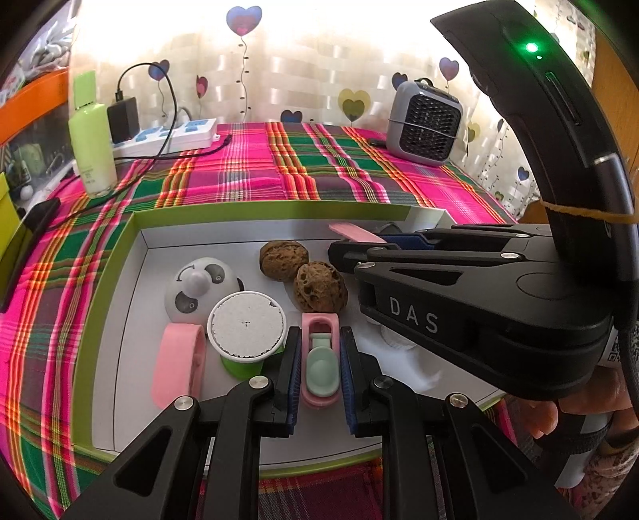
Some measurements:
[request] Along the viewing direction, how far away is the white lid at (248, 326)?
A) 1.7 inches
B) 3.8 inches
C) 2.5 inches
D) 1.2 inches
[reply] B
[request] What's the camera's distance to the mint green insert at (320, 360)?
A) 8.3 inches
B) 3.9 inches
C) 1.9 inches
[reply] B
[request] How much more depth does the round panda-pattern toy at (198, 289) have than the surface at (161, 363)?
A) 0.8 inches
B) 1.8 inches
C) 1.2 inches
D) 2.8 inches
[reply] C
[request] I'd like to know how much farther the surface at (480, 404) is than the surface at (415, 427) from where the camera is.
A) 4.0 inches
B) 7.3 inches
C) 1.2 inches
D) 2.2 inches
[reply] D
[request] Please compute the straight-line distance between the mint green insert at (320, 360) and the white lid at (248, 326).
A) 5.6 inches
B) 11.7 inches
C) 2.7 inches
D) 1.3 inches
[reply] D
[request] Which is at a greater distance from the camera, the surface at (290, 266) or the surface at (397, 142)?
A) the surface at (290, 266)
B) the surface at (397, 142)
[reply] B
